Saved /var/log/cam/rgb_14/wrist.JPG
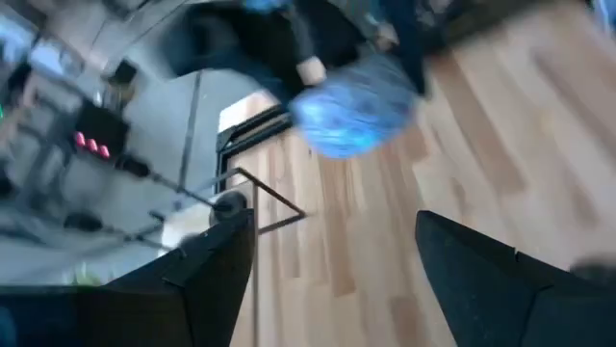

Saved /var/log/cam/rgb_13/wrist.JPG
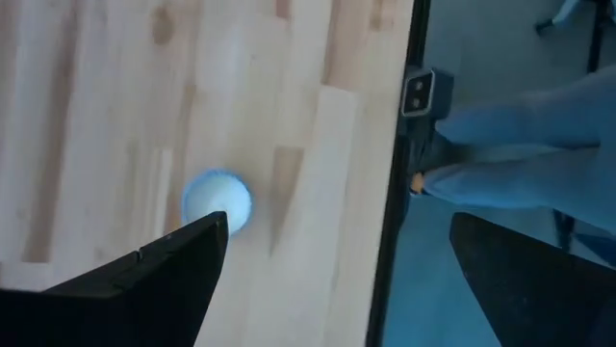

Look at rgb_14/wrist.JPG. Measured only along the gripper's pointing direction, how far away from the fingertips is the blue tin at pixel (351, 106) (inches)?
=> 1.9 inches
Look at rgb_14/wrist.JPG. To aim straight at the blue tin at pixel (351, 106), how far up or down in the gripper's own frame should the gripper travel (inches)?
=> Up: 1.4 inches
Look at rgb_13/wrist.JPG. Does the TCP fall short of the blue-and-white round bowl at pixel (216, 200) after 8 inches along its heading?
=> No
